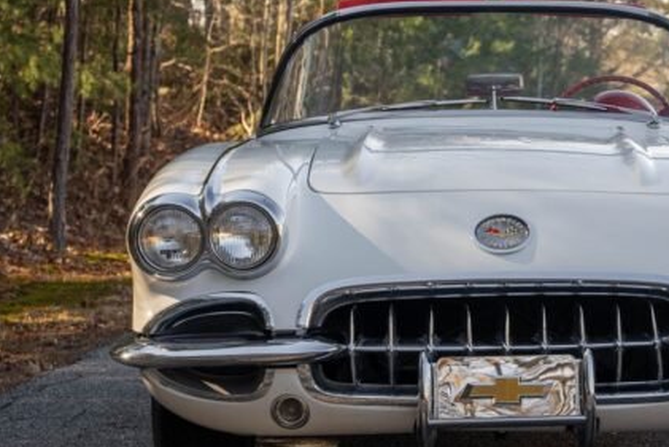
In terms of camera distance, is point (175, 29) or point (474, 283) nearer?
point (474, 283)

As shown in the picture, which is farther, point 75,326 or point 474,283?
point 75,326

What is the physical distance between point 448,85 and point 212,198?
5.51 ft

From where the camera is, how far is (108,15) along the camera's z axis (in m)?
25.6

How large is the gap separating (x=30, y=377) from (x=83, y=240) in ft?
33.8

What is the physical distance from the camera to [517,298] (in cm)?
487

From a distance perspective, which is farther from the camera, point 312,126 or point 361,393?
point 312,126

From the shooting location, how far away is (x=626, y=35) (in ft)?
22.0

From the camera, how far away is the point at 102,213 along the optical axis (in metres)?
21.5

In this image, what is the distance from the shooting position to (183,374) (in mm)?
4976

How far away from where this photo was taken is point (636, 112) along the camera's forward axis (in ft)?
21.0

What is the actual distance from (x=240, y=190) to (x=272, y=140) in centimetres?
101

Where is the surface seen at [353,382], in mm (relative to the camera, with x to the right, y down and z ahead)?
(49, 406, 4874)

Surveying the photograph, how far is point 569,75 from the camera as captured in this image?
669cm

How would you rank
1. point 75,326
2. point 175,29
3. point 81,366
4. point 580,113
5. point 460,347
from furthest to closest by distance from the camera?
point 175,29 > point 75,326 > point 81,366 > point 580,113 > point 460,347

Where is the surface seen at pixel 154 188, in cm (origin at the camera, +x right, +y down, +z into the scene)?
(-49, -10, 524)

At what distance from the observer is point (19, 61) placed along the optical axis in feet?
59.2

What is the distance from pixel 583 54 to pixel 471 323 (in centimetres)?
215

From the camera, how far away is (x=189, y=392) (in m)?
4.95

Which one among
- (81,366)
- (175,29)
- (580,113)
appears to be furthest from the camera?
(175,29)

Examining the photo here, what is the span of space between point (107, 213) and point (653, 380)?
17.0 meters

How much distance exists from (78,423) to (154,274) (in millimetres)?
2172

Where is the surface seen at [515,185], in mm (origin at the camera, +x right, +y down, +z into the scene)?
(484, -102, 5070)
